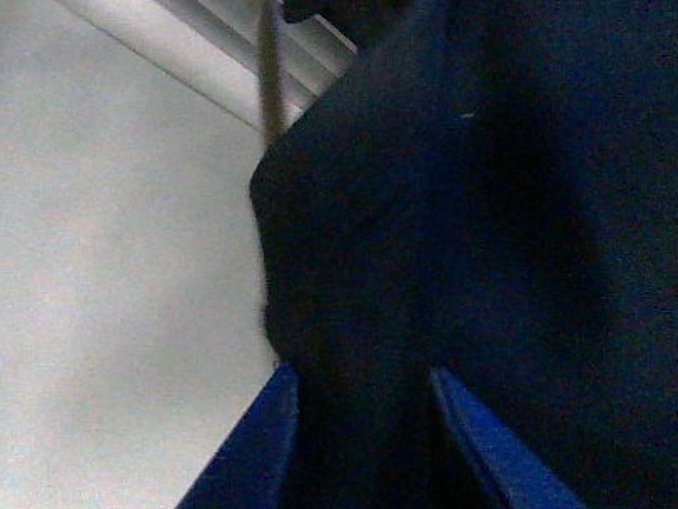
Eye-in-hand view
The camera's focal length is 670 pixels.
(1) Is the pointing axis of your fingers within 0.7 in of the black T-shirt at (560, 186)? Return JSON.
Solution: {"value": false}
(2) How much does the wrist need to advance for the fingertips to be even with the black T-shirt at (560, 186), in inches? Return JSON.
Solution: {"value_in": 1.7}
